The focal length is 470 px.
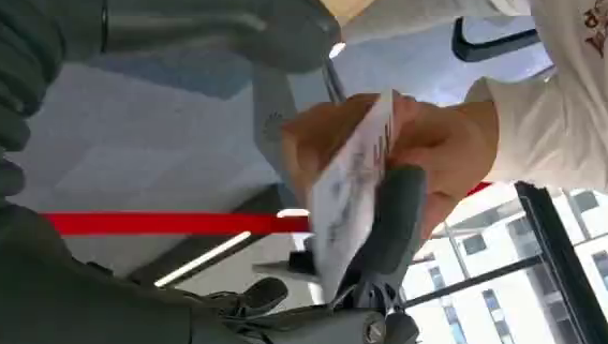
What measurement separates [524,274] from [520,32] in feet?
8.556

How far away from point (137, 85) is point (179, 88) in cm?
17.2

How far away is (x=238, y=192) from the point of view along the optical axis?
346.7 cm

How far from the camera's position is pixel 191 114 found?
7.436ft

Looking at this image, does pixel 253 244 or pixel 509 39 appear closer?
pixel 509 39

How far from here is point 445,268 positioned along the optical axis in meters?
3.534

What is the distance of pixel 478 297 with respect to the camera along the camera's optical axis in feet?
10.825

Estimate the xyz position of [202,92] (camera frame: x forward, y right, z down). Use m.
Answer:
(2.124, -0.445, -0.347)

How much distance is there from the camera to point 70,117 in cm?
202.4

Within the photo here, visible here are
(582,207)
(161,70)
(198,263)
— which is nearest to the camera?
(161,70)

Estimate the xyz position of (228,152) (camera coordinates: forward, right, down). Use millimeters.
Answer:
(2804, -437, -109)

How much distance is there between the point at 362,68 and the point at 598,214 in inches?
75.74

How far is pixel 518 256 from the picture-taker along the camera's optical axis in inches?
126.52

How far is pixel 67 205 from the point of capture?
2.795m

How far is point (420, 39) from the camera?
2.238 metres

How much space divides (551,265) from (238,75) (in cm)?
236.1

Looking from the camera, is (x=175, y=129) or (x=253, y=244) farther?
(x=253, y=244)
